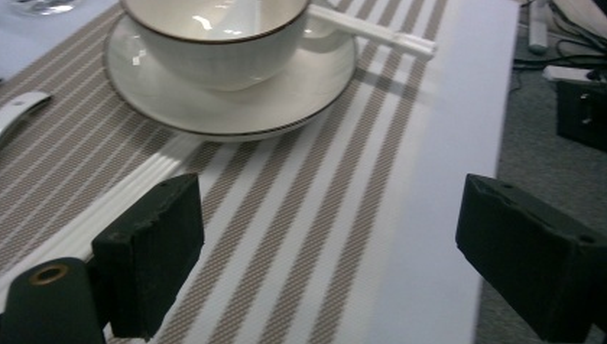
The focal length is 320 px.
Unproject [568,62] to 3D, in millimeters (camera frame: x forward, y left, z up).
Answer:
(1323, -1118, 461)

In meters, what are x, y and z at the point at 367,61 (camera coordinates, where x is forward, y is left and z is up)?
(0.274, -0.056, 0.097)

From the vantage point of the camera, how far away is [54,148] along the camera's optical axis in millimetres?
207

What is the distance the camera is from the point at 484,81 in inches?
10.74

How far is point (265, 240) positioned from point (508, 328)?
0.870 meters

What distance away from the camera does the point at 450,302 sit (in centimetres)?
17.4

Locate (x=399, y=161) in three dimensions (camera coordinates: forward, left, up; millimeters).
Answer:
(222, -68, 8)

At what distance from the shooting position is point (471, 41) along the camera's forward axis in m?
0.302

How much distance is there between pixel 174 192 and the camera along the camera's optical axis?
0.266 feet

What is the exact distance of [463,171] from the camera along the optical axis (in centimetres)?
22.2

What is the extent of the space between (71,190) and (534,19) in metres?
1.894

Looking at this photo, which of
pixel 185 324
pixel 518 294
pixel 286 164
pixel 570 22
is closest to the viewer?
pixel 518 294

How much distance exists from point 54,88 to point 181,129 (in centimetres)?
13.3

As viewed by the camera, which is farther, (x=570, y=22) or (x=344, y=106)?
(x=570, y=22)

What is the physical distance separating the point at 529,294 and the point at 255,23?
0.213 metres

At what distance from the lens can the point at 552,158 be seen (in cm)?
105.8

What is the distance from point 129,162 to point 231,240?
0.293ft

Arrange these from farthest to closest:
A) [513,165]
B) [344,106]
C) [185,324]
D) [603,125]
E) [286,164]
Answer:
[603,125] > [513,165] > [344,106] > [286,164] > [185,324]

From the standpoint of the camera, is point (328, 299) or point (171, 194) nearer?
point (171, 194)

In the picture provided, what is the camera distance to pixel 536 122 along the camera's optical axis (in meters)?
1.138

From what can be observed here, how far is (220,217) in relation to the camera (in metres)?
0.190

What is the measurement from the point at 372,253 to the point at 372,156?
70 mm

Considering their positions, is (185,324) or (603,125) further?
(603,125)
